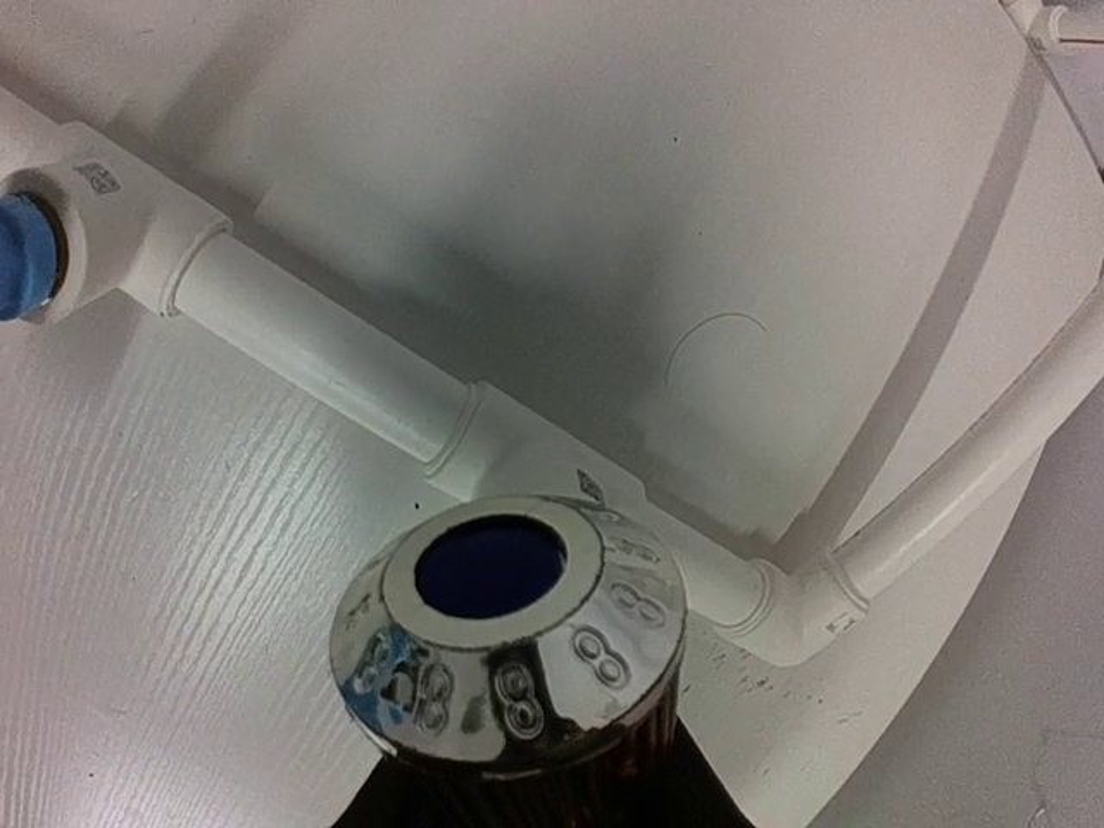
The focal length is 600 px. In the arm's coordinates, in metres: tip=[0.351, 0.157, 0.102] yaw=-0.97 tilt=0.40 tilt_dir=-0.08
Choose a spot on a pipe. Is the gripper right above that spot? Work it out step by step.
Pipe: pixel (247, 301)
Where the gripper would land: (463, 523)
Error right in the picture: about -0.060 m
Error up in the picture: about 0.074 m
Picture right, in the arm's axes = (cos(yaw), sin(yaw)) = (cos(-0.97), sin(-0.97)) = (0.565, -0.825)
Picture up, in the arm's axes = (-sin(yaw), cos(yaw)) = (0.825, 0.565)
Move = error right * picture right + error up * picture up = -0.060 * (0.565, -0.825) + 0.074 * (0.825, 0.565) = (0.027, 0.091) m
New position = tip + move = (0.351, 0.157) + (0.027, 0.091) = (0.378, 0.248) m
Distance to move = sqrt(0.027^2 + 0.091^2) = 0.095 m
Lined up (within 0.02 m)? 0.095 >= 0.02, so no
